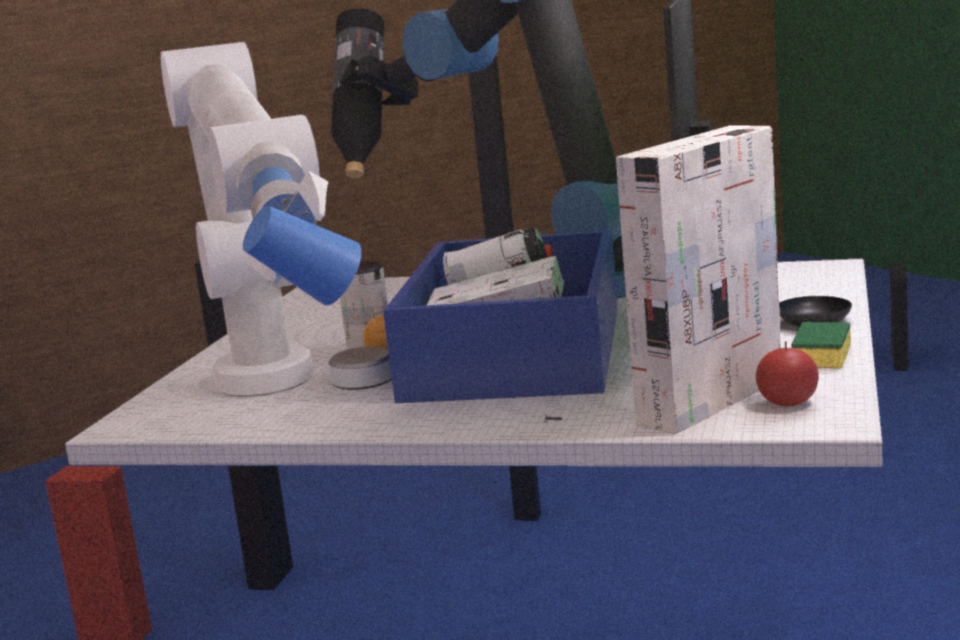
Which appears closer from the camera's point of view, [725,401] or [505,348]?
[725,401]

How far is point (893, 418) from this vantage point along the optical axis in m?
3.715

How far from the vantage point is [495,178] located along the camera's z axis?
10.022 ft

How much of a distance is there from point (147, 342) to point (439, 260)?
2.588 meters

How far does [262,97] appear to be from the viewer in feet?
14.136

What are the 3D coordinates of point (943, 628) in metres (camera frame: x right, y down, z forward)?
(0.933, 0.621, 2.592)

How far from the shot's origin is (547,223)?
5045 millimetres

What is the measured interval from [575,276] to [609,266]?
0.393ft

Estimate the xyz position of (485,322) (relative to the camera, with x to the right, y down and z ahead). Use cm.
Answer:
(0.7, 0.3, 155.1)

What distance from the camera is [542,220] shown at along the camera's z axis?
5.029 m

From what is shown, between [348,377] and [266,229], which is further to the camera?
[348,377]

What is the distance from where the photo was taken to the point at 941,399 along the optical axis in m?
3.822

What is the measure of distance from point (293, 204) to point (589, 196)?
0.690 metres

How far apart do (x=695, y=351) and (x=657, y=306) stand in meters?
0.076

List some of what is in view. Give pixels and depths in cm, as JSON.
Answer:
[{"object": "jar", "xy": [495, 255], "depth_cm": 171.1}, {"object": "bottle", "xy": [356, 95], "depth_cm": 224.0}]

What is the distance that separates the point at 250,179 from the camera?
1.442 m

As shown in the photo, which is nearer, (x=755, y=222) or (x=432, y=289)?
(x=755, y=222)

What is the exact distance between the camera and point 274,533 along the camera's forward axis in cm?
306.5
